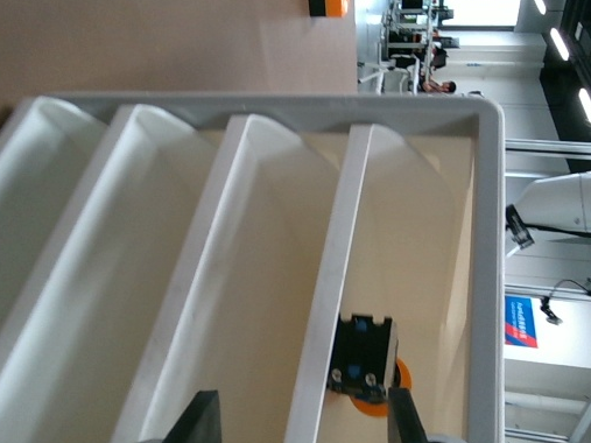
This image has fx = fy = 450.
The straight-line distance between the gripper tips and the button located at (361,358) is 51 millimetres.
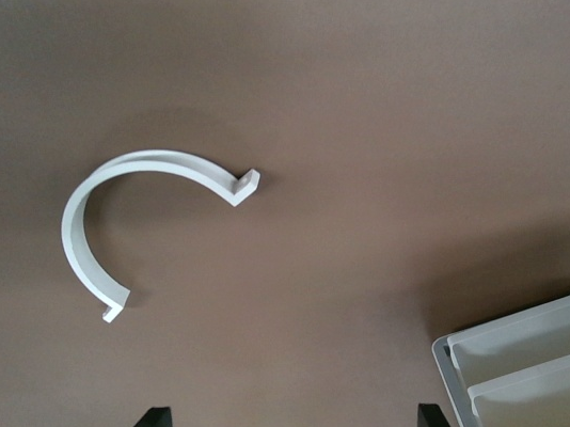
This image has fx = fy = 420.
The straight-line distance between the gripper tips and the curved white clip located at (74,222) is 265 millimetres.
